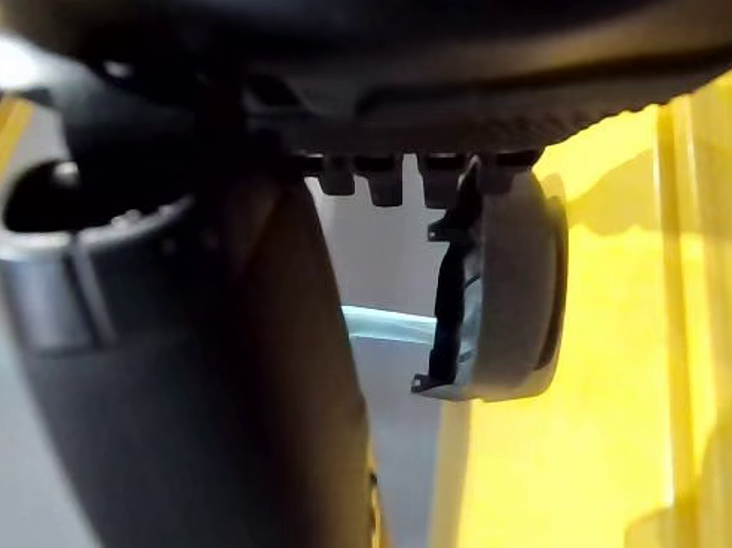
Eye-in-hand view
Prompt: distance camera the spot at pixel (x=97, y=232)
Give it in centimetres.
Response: 4.5 cm

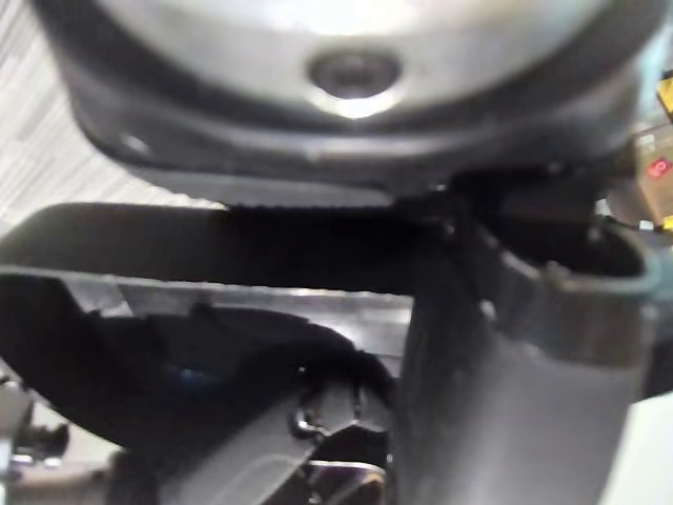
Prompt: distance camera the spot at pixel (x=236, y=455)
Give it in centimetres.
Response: 7.9 cm

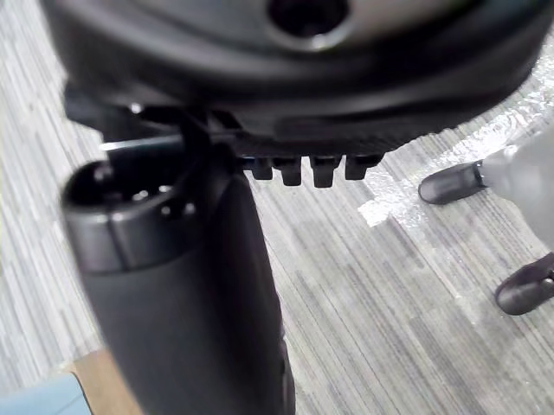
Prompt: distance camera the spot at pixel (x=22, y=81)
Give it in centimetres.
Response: 108.6 cm

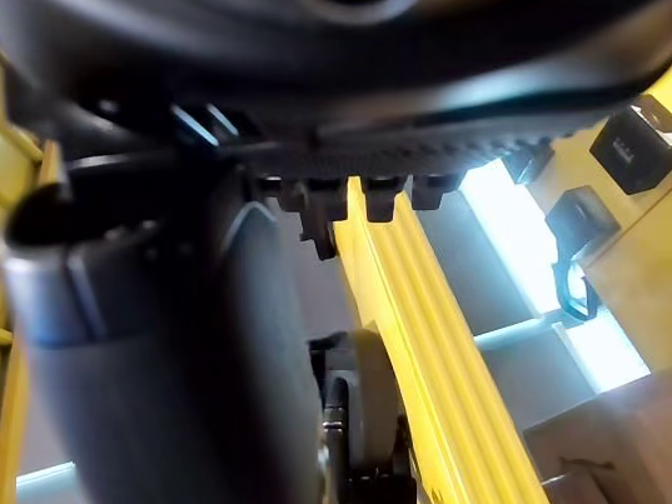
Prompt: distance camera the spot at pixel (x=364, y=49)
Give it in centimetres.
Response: 5.0 cm

